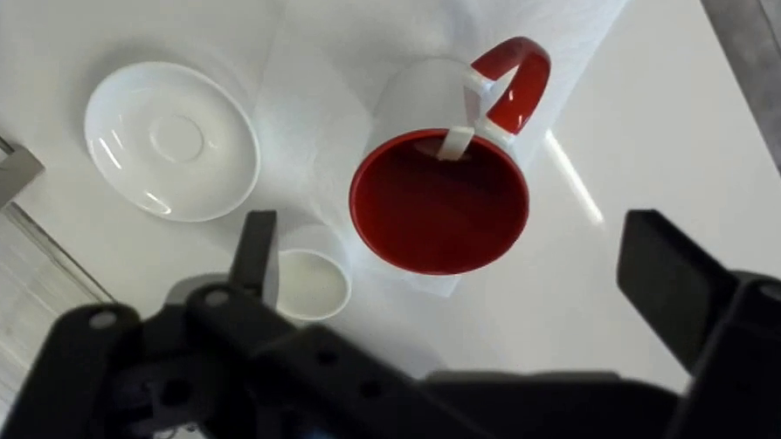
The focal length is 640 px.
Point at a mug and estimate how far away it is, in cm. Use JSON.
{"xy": [438, 182], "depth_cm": 38.1}
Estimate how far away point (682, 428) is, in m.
0.076
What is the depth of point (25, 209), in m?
0.501
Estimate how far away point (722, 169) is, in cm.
39.7
